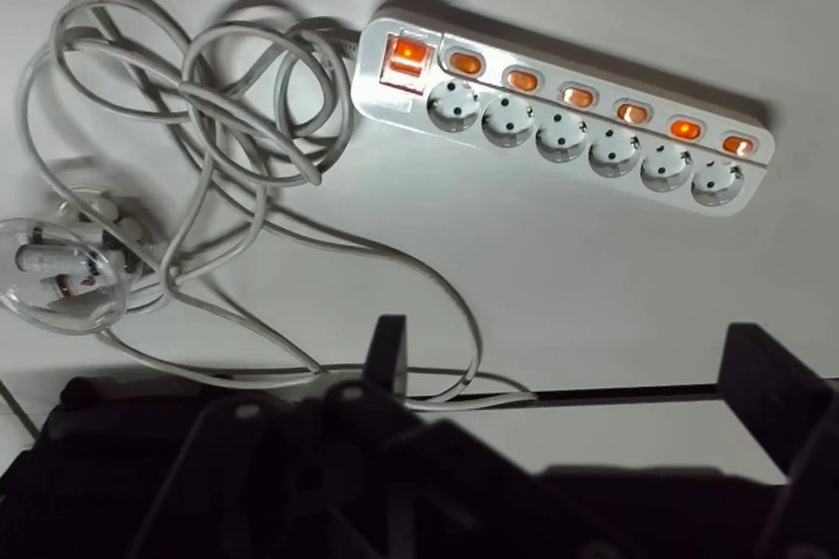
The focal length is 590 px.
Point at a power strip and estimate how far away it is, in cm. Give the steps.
Location: (476, 92)
Opposite edges: (357, 56), (763, 178)
Size in pixels = √((763 − 357)² + (178 − 56)²) = 424 px
True size ≈ 31.5 cm
Distance from the camera = focal length × true size ÷ size in pixels = 590 × 31.5 ÷ 424 = 43.8 cm
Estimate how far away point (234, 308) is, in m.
0.597
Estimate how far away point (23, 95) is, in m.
0.458
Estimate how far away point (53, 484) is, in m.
0.615
